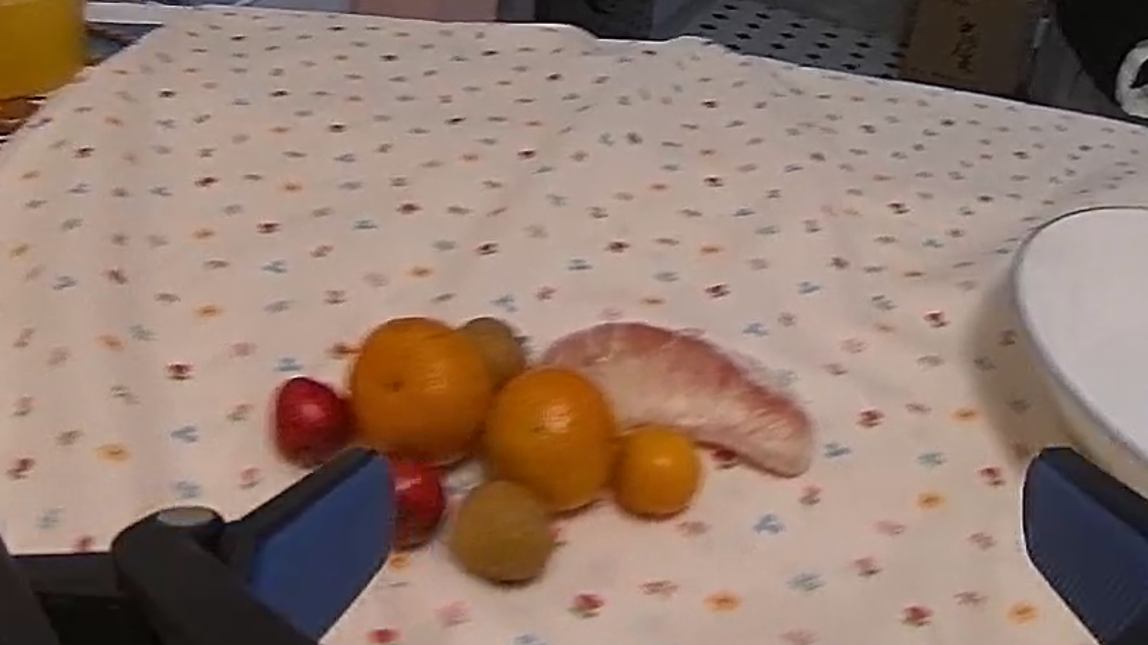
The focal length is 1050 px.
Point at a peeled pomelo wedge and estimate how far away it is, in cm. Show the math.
Location: (696, 391)
Opposite edges: (545, 345), (814, 429)
Span in pixels = √((814 − 545)² + (429 − 345)²) = 282 px
Actual span ≈ 8.7 cm
Distance from the camera = focal length × actual span / span in pixels = 1050 × 8.7 / 282 = 32.4 cm
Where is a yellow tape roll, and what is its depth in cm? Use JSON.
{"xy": [11, 24], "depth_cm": 41.0}
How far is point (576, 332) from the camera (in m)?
0.33
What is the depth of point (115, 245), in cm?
32.5
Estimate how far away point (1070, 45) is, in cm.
125.0
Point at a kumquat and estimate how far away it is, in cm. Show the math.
Location: (657, 469)
Opposite edges: (649, 520), (666, 427)
Span in pixels = √((666 − 649)² + (520 − 427)²) = 95 px
Actual span ≈ 2.7 cm
Distance from the camera = focal length × actual span / span in pixels = 1050 × 2.7 / 95 = 29.8 cm
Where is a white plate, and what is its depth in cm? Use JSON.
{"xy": [1087, 286], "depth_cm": 40.2}
